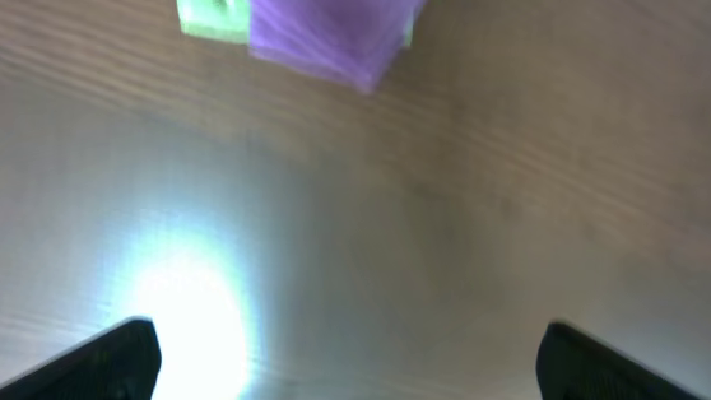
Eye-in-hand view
From the look of it, the spot at pixel 477,145 is 34.3 cm from the camera.
The camera's distance to the spot at pixel 80,190 comes out to 28.9 cm.
The distance separating the spot at pixel 80,190 and the spot at pixel 251,317 is roughly 15.7 cm.
Seen from the camera, of the spot at pixel 203,294 and the spot at pixel 315,9 the further one is the spot at pixel 203,294.
From the viewpoint of this photo, the spot at pixel 180,316 is 31.9 cm away.
